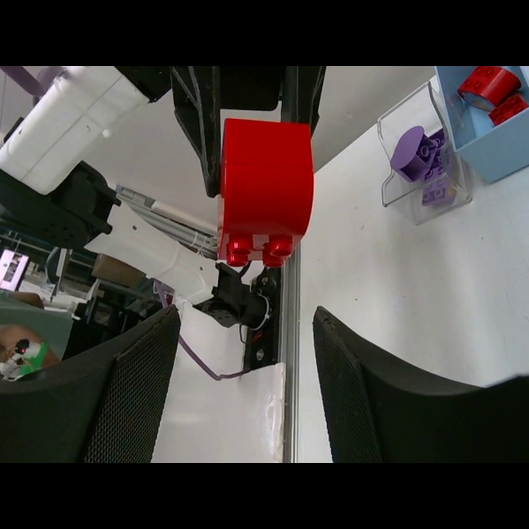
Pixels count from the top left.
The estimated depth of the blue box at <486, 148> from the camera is 34.7 centimetres.
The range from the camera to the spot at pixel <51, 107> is 29.5 centimetres.
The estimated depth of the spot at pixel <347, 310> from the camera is 49.8 centimetres.
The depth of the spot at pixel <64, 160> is 33.4 centimetres.
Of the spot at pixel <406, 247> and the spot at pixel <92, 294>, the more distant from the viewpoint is the spot at pixel <92, 294>.
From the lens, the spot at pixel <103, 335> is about 204.9 centimetres away.
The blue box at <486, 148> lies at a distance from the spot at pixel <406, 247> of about 14.6 centimetres.
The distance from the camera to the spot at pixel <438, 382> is 7.0 centimetres.
